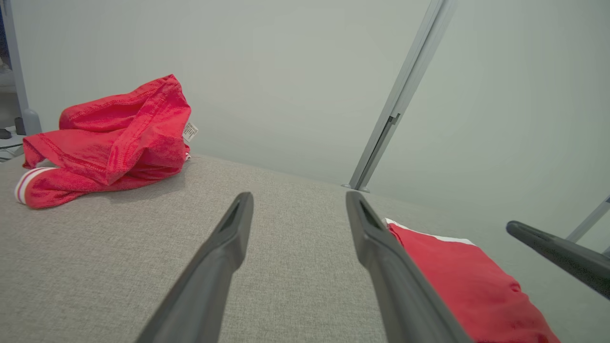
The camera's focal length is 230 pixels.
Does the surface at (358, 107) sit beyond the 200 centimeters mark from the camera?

No

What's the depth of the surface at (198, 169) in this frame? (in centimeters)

Close to 36.2 centimeters.

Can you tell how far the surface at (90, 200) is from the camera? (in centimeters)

Around 24.2 centimeters.

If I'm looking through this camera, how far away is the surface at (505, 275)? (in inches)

10.6 inches.

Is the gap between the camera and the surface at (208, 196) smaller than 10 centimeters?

No

